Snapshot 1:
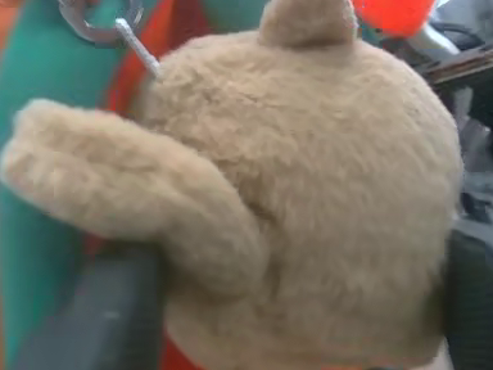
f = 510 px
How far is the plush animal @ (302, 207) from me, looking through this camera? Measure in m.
0.083 meters

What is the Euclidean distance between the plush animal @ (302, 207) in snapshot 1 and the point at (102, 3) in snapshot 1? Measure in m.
0.055 meters

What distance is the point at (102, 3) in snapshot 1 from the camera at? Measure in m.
0.097 meters

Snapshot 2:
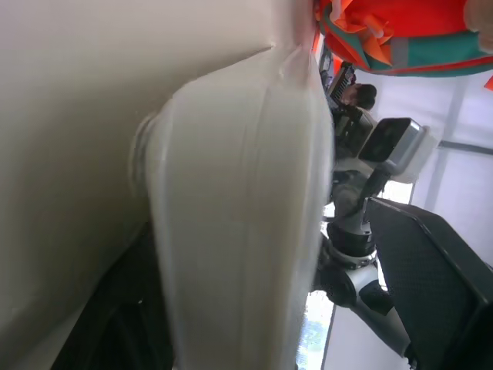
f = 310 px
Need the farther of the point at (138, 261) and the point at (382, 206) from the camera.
the point at (382, 206)

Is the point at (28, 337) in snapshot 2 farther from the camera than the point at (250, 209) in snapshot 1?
nope

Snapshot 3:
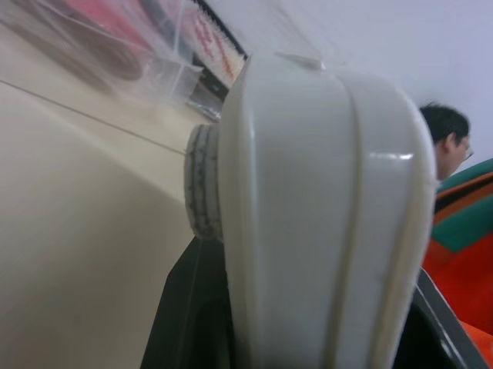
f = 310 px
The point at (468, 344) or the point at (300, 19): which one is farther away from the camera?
the point at (300, 19)

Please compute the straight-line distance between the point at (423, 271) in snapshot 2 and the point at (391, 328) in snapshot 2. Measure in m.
0.317 meters

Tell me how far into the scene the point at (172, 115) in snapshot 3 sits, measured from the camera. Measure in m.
0.279 meters

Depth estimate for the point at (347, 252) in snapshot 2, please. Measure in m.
0.366 meters

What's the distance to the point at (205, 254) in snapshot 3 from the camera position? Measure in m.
0.069 meters

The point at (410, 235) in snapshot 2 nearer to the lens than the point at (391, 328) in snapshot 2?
yep

